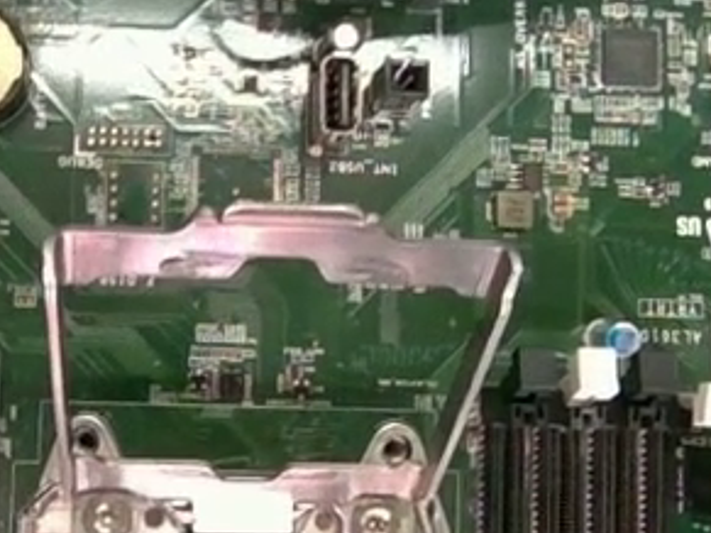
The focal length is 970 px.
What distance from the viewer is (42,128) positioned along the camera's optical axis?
0.558ft

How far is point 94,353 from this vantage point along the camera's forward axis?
0.168 meters

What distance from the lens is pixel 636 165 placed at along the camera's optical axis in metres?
0.193

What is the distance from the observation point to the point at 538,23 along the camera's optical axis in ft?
0.630

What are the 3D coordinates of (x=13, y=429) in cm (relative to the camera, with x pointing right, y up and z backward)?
(-6.0, -2.9, -16.3)

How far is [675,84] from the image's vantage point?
0.644 ft

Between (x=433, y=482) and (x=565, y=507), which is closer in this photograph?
(x=433, y=482)

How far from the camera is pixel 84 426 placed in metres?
0.160

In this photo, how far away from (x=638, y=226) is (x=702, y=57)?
0.035 meters

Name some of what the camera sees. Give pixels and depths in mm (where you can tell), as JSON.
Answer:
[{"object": "green motherboard", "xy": [147, 79], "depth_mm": 175}, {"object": "cpu cover", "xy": [272, 233]}]

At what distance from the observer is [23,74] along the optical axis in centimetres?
16.6

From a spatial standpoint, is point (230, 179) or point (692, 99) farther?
point (692, 99)

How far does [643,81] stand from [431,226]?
0.162 ft

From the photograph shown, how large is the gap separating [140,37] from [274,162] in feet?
0.110

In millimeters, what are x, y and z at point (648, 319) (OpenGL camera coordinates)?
(53, -10, -190)

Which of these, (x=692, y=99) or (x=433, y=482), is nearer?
(x=433, y=482)

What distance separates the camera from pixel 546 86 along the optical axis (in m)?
0.191

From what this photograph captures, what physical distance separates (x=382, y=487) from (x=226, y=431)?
0.029 m
